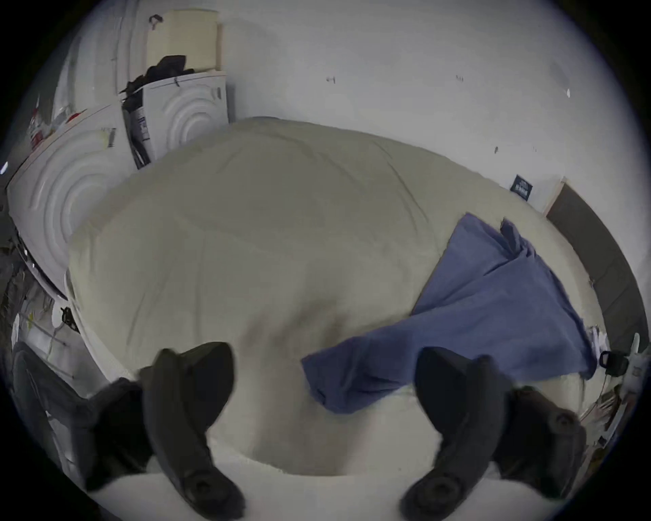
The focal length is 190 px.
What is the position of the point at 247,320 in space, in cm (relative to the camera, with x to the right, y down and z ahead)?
(-8.0, 6.1, 18.1)

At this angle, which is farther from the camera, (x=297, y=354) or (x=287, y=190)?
(x=287, y=190)

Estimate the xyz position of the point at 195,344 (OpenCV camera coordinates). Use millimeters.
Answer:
(-133, 84, 155)

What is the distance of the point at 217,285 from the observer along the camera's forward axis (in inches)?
7.94

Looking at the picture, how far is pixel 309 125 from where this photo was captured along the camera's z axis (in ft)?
2.526

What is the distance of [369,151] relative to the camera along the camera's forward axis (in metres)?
0.550

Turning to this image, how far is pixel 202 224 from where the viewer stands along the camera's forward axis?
261 millimetres

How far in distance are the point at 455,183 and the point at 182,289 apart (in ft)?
2.430

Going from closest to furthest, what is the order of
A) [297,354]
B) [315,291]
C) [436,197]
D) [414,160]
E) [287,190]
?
[297,354]
[315,291]
[287,190]
[436,197]
[414,160]

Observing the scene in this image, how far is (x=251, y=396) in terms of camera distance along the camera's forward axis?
5.30 inches

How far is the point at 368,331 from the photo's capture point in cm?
18.2

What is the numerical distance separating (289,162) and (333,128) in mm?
577

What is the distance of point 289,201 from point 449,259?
0.274 m

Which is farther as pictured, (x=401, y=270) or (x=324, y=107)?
(x=324, y=107)

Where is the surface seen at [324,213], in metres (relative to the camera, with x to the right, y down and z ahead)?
(-0.002, -0.076, 0.295)

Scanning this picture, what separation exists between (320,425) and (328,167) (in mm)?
457

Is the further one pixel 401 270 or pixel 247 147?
pixel 247 147

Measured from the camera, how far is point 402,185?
1.313ft

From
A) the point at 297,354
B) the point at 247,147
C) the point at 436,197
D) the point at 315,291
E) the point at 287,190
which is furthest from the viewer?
the point at 247,147

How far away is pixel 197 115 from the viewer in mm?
621

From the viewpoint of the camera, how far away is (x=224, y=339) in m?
0.164

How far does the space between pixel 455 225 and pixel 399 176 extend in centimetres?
19.3

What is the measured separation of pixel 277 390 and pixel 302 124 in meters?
0.991
